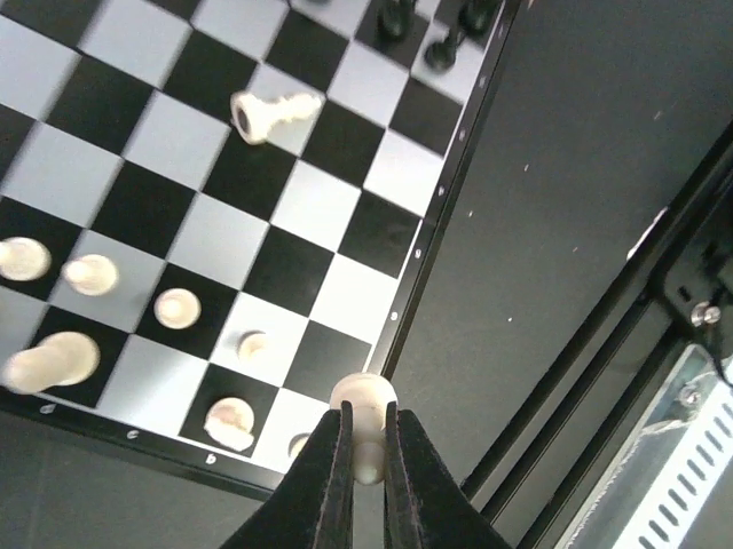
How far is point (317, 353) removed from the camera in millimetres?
196

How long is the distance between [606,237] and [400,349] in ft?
0.49

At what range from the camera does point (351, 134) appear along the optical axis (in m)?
0.21

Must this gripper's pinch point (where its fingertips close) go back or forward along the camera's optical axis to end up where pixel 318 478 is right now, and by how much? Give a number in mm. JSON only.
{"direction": "back", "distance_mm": 34}

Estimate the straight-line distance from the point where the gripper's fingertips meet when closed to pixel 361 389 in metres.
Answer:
0.009

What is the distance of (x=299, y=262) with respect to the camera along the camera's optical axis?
0.642 feet

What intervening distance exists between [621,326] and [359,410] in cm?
22.5

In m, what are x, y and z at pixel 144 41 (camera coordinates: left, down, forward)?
(0.092, -0.097, 0.183)

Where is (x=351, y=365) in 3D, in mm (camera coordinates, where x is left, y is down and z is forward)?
(8, 39, 199)

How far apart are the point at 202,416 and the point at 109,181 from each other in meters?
0.10

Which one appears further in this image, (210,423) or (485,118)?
(485,118)

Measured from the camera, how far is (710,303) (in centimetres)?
27.0

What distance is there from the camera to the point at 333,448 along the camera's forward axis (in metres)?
0.07

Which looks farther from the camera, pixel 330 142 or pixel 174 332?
pixel 330 142

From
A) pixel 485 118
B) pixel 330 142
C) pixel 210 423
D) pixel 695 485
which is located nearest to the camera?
pixel 210 423

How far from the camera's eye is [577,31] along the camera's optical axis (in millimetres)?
265

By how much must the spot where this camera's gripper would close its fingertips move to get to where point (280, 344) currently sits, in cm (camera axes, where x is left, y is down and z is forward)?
(3.8, -0.4, 9.6)

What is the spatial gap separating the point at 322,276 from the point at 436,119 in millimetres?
96

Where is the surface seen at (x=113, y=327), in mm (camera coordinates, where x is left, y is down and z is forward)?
(99, 20, 174)

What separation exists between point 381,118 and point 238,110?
66mm

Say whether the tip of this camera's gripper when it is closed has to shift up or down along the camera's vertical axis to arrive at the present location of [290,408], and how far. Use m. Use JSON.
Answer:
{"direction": "down", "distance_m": 0.023}

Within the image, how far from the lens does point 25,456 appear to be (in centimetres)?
17.6

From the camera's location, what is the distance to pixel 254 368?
0.616 ft

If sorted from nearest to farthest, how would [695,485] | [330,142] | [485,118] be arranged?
[330,142]
[485,118]
[695,485]

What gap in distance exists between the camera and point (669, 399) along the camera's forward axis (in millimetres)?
265

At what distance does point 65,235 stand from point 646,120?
1.045ft

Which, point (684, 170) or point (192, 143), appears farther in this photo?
point (684, 170)
